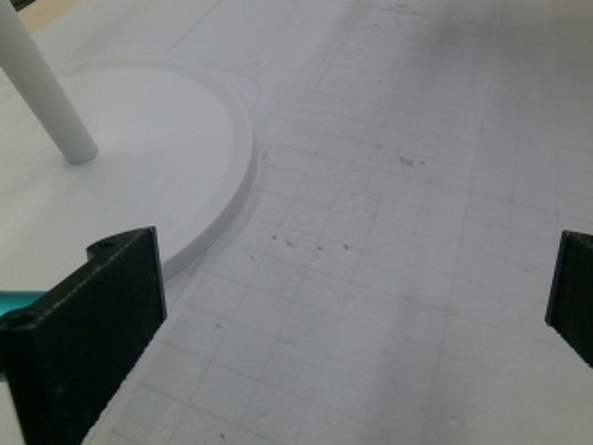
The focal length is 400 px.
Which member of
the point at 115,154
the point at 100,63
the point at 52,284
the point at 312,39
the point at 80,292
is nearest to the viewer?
the point at 80,292

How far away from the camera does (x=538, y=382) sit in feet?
0.55

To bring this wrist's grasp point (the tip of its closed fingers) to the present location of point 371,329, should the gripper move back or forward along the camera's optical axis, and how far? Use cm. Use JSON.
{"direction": "forward", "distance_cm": 7.3}

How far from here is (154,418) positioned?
169 mm

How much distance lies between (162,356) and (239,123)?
149mm

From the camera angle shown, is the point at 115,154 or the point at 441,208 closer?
the point at 441,208

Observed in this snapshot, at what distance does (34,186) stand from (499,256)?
10.35 inches

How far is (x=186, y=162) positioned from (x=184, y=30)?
0.583ft

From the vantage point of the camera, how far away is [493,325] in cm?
18.3

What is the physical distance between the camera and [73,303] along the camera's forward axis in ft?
0.22

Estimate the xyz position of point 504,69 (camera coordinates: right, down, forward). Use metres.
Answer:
(0.162, -0.118, 0.302)

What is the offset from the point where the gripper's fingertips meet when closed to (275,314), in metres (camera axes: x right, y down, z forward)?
(-0.025, 0.036, 0.081)

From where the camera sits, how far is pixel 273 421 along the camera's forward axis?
16.5 centimetres

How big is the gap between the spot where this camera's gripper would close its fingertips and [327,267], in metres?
0.10

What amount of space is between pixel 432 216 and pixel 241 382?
0.13 metres

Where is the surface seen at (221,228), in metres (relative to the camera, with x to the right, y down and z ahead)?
(-0.041, 0.004, 0.222)

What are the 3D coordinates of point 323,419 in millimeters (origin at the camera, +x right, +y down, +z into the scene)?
(11, 81, 165)

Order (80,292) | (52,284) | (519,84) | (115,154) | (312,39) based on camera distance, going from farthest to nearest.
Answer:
(312,39) → (519,84) → (115,154) → (52,284) → (80,292)

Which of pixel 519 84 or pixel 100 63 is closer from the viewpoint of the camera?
pixel 519 84

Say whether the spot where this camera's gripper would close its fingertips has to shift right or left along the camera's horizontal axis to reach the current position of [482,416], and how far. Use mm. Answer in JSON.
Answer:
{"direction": "right", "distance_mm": 62}

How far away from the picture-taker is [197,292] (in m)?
0.20

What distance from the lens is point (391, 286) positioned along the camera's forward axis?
19.8cm

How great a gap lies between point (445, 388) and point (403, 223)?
0.289 feet

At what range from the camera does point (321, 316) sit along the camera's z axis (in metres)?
0.19

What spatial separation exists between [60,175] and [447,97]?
260 millimetres

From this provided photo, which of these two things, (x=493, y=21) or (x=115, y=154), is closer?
(x=115, y=154)

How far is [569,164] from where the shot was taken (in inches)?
9.47
